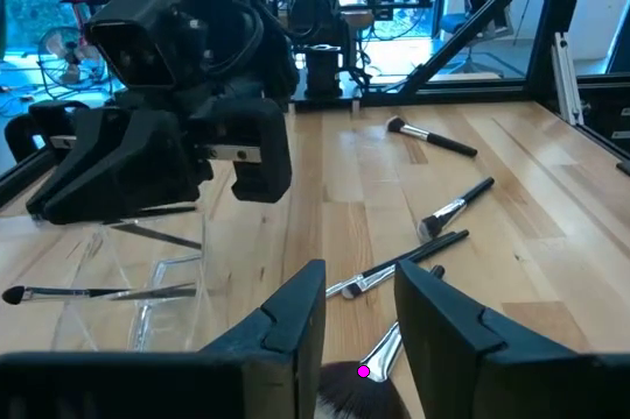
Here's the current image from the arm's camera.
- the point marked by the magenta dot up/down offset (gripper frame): down by 0.12 m
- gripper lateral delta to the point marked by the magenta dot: right by 0.01 m
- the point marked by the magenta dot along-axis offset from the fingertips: 0.09 m
